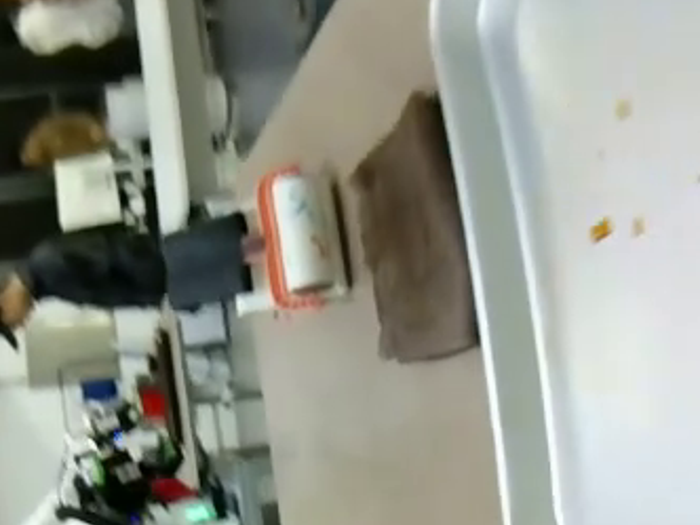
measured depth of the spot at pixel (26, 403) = 210.9 inches
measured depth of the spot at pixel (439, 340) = 20.3 inches
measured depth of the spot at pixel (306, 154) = 31.1 inches
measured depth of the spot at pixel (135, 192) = 207.0 inches
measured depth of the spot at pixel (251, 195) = 43.0 inches
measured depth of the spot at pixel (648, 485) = 12.8 inches
